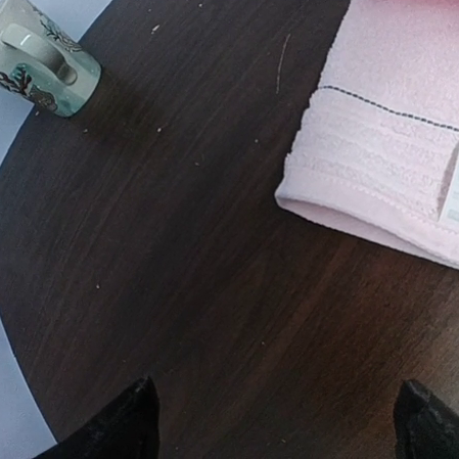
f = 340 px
Would a sideways shift to the camera's left take the gripper toward or away from the mug?
Answer: toward
Should the operator aim the camera further right or left to frame the mug in the middle?
Answer: left
With pixel x increasing to the right, is the pink towel located at (440,71)'s x-coordinate minus the image centre's x positive or negative?
Answer: positive
Does the pink towel located at (440,71) lie within pixel columns width / 2 to width?
Answer: yes
